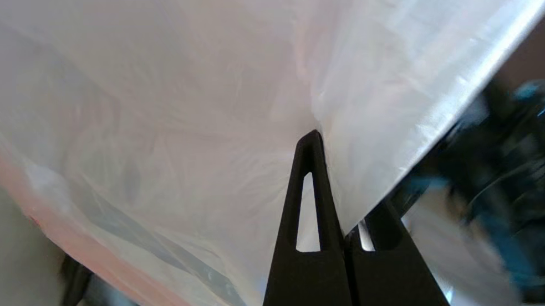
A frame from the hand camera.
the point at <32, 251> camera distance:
29.8 in
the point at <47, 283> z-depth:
30.9 in
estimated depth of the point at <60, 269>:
30.8 in
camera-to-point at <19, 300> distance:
30.6 in
